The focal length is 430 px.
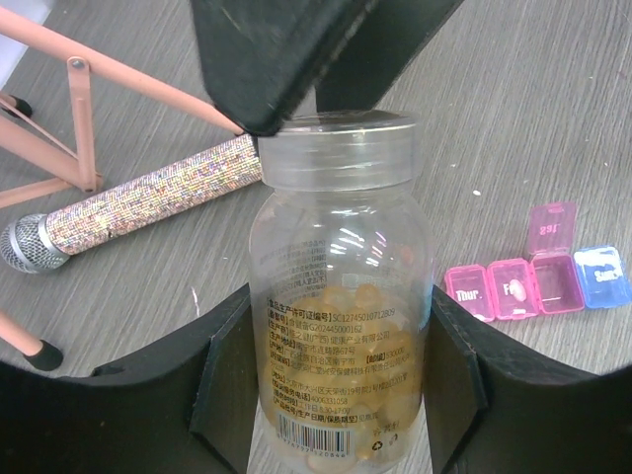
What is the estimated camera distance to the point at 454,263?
1.021 ft

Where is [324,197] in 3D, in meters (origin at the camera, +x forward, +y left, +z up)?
(0.092, -0.002, 0.008)

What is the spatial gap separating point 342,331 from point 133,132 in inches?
15.50

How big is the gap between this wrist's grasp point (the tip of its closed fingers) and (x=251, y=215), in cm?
22.8

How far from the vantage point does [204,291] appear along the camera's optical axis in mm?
356

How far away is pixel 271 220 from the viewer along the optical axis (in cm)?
10.1

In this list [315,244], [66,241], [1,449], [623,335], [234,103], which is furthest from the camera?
[66,241]

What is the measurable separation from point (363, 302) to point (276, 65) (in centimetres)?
5.4

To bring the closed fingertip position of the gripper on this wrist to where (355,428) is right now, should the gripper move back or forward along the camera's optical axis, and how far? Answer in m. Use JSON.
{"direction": "back", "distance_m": 0.043}

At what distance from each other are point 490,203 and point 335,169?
0.860 feet

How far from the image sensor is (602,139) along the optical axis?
309 mm

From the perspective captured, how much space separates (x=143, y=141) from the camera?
0.42 m

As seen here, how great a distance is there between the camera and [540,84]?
13.18 inches

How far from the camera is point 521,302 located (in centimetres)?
27.3

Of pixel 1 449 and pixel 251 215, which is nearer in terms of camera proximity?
pixel 1 449

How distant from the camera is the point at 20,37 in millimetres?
243

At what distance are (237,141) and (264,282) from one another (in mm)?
262

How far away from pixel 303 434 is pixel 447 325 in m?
0.05

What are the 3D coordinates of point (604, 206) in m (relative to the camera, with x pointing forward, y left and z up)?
(0.295, -0.211, 0.022)

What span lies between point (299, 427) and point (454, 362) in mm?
44

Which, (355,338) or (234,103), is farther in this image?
(355,338)

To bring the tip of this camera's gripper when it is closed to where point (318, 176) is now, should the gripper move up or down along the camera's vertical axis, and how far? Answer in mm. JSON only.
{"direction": "up", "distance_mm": 31}

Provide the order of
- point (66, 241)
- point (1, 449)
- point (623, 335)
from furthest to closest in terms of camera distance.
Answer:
point (66, 241) → point (623, 335) → point (1, 449)

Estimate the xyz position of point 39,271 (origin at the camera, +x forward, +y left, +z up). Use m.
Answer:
(0.376, 0.233, -0.029)

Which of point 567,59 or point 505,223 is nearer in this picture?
point 505,223

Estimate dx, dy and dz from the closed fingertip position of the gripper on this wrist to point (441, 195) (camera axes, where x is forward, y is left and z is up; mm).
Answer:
(180, -91, 52)

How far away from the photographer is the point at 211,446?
0.284ft
